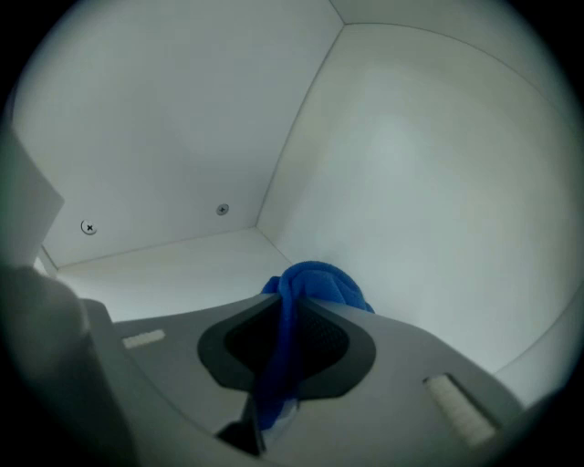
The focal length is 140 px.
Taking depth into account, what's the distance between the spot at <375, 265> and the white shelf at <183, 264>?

That's roughly 182mm.

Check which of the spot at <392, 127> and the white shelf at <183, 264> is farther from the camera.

I'd go with the white shelf at <183, 264>.

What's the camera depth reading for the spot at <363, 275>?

The spot at <363, 275> sits about 118mm away.

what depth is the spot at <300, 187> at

Roughly 146mm from the viewpoint.

